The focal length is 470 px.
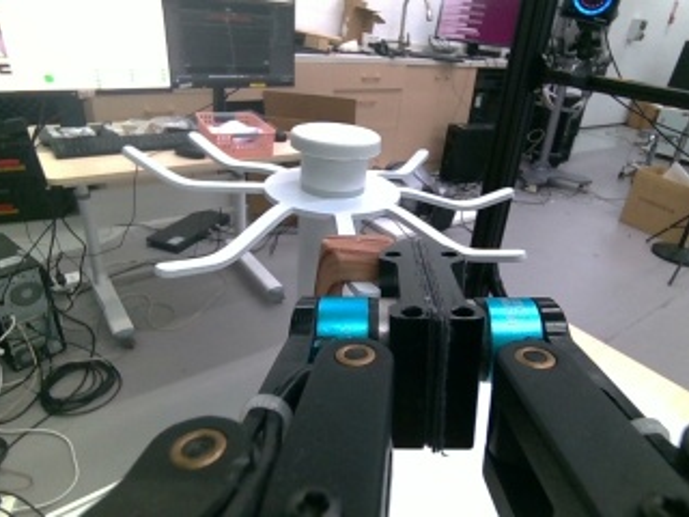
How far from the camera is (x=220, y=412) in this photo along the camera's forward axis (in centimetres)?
141.6

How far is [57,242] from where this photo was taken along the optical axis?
7.306 ft

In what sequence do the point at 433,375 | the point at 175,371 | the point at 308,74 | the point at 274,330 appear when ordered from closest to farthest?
1. the point at 433,375
2. the point at 175,371
3. the point at 274,330
4. the point at 308,74

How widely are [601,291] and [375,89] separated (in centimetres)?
180.0

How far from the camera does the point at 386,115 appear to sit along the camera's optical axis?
3100 mm

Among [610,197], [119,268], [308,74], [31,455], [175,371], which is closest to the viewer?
[31,455]

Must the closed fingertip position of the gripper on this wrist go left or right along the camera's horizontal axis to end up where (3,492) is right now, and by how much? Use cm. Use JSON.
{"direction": "left", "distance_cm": 82.6}

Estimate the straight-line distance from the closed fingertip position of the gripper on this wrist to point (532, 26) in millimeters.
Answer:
1430

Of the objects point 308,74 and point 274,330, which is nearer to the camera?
point 274,330

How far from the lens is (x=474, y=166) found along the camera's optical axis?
11.032ft

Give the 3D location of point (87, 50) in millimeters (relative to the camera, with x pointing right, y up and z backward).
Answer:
(-793, 643, -1486)

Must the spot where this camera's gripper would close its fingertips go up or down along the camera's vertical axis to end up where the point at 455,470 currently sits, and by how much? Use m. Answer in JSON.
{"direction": "down", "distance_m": 0.240}

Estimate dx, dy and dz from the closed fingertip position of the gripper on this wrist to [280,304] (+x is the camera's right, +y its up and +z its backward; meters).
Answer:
(-0.271, -0.181, -1.814)

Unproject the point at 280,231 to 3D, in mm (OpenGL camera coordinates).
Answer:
(-331, 142, -2505)

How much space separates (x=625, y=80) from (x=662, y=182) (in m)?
2.026

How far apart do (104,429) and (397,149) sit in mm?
2524

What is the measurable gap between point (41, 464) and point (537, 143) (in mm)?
3762

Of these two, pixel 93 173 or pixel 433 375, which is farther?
pixel 93 173

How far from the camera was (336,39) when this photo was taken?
2.927m

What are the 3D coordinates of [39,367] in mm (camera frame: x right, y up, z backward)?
(-954, -342, -1521)

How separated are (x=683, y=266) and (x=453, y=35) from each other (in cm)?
226.4

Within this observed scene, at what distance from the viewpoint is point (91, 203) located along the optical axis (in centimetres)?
174.5

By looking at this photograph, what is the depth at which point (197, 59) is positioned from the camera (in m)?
1.685

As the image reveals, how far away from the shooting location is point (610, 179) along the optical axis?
3.791 m

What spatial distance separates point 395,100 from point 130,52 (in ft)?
6.225

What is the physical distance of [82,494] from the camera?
116.9 centimetres

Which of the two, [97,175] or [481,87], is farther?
[481,87]
